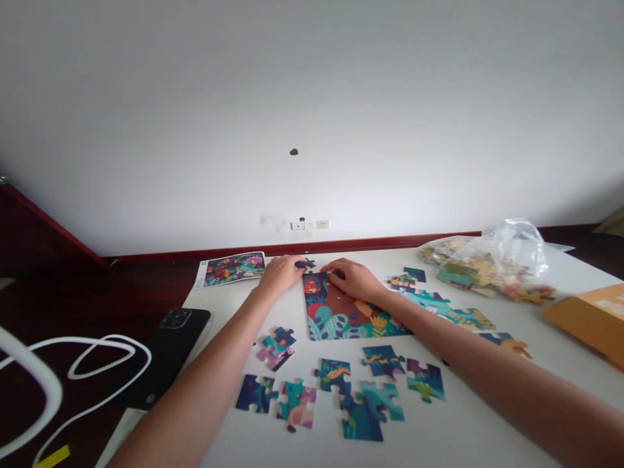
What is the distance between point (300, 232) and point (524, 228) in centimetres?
114.6

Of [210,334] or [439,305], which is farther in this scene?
[439,305]

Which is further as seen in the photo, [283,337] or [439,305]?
[439,305]

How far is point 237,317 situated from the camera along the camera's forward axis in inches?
12.63

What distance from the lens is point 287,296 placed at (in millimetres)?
430

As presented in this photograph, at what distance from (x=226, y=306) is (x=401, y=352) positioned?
330 millimetres

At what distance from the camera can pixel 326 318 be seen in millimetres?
385

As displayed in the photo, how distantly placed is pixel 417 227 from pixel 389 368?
1424mm

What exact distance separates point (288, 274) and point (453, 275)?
0.345 metres

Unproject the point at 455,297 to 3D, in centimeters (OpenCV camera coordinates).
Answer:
(27.7, 16.6, 42.9)

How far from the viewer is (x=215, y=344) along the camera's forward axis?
11.04 inches

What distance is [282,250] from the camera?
1.782 metres

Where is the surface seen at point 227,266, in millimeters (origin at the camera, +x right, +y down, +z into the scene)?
(-231, 115, 522)

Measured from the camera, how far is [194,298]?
1.416 feet

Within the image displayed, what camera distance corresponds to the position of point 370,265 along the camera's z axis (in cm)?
51.4

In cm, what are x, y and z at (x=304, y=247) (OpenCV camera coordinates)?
(-7.8, 16.7, 182.1)

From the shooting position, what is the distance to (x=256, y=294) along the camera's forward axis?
357 mm

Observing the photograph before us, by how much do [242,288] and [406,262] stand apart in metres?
0.404

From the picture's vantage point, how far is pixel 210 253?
171.8 cm

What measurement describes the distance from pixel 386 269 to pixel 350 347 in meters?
0.237
